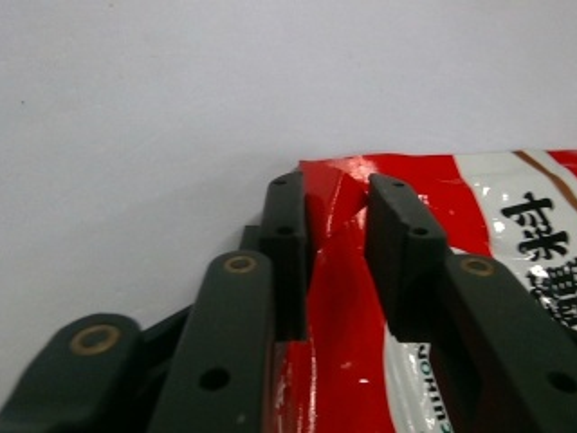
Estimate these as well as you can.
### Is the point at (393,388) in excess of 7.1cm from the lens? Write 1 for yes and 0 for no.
1

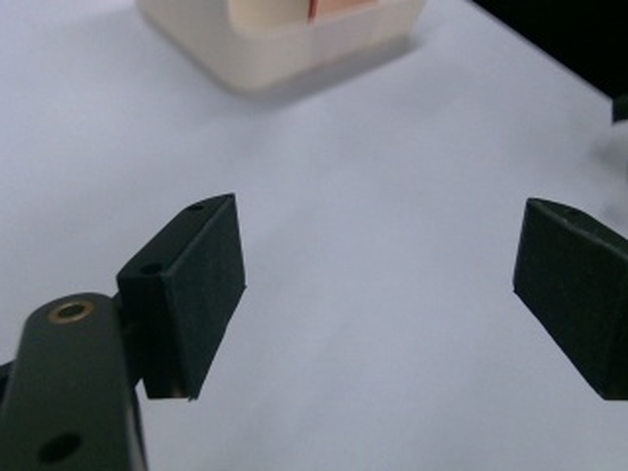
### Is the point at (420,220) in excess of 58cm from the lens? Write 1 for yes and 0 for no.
0

